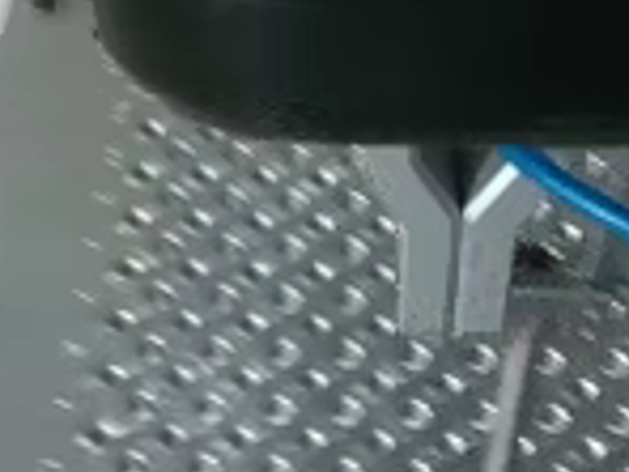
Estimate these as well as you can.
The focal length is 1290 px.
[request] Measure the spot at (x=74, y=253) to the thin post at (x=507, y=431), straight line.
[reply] Roughly 6.8 inches.
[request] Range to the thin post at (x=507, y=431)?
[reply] Roughly 11.8 inches.
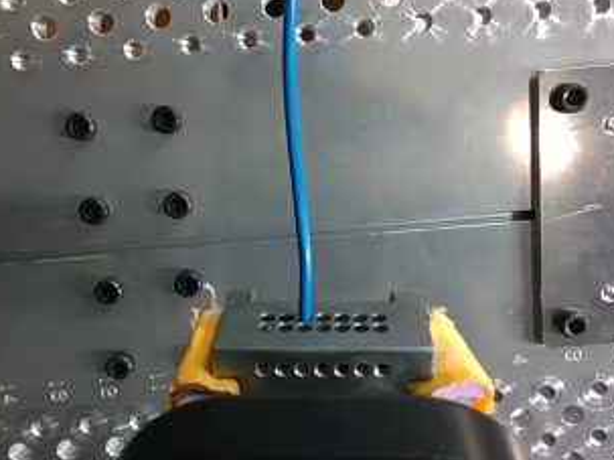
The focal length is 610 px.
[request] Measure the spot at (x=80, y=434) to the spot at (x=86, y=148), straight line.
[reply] Roughly 4.5 inches.
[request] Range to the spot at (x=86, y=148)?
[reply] Roughly 8.8 inches.
